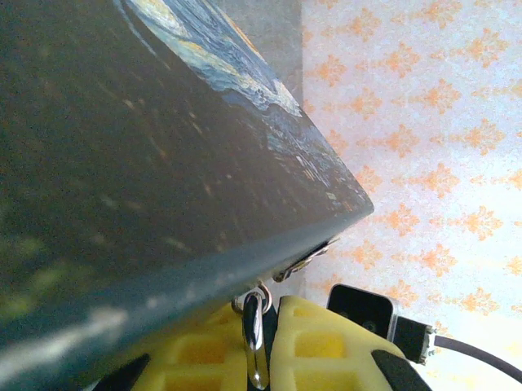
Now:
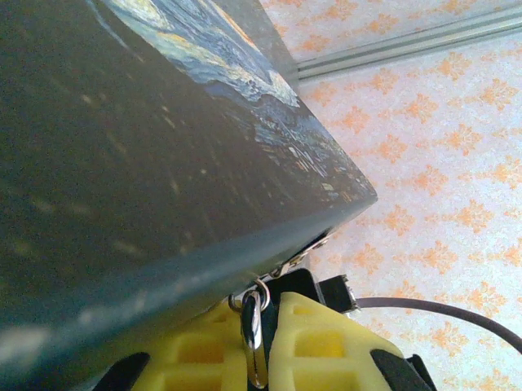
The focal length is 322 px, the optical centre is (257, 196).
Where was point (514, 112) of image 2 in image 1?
out of view
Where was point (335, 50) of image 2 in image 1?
out of view
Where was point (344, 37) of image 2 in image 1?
out of view
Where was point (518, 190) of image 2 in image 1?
out of view
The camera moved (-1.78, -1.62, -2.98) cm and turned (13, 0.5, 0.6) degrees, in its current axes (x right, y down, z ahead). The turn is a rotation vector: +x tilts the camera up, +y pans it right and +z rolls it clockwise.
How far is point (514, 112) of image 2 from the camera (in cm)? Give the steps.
Same point in image 1: out of view, so can't triangulate
Depth by eye: about 56.1 cm
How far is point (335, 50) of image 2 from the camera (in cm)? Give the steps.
Same point in image 1: out of view, so can't triangulate
Depth by eye: about 66.8 cm
